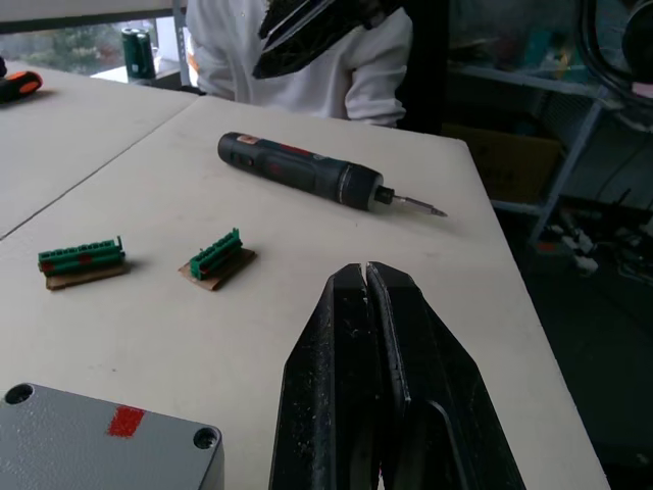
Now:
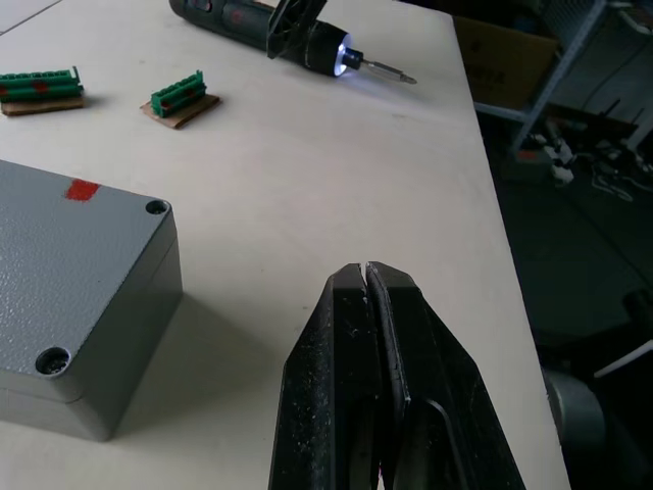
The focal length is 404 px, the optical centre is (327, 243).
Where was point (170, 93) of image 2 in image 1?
[208, 256]
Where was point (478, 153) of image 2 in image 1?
[519, 293]
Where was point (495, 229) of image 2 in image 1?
[555, 387]
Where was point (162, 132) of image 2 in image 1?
[199, 296]
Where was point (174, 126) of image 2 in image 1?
[212, 287]
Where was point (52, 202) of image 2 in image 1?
[95, 441]
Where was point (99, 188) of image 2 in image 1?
[144, 415]
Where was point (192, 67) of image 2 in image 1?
[229, 224]
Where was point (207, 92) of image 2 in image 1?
[243, 247]
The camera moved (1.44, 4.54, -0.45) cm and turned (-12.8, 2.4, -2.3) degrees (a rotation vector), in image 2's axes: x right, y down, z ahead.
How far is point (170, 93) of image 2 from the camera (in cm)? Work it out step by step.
Match in image 1: (208, 256)
Lens distortion: small
With the camera's turn undone = (208, 256) rotated by (12.8, -2.4, 2.3) degrees = (188, 159)
Disparity in y = 159 - 93 = 66 px
Pixels from centre = 159 - 243 = -84 px
Depth = (focal length · move down - pixels from centre · move ahead) / disparity = (404 · 4.54 - (-84) · (-0.45)) / 66 = (1834.16 - 37.8) / 66 = 1796.36 / 66 = 27.2 cm
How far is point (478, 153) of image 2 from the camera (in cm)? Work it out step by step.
Match in image 1: (519, 293)
Lens distortion: small
With the camera's turn undone = (519, 293) rotated by (12.8, -2.4, 2.3) degrees = (497, 209)
Disparity in y = 209 - 153 = 56 px
Pixels from centre = 209 - 243 = -34 px
Depth = (focal length · move down - pixels from centre · move ahead) / disparity = (404 · 4.54 - (-34) · (-0.45)) / 56 = (1834.16 - 15.3) / 56 = 1818.86 / 56 = 32.5 cm
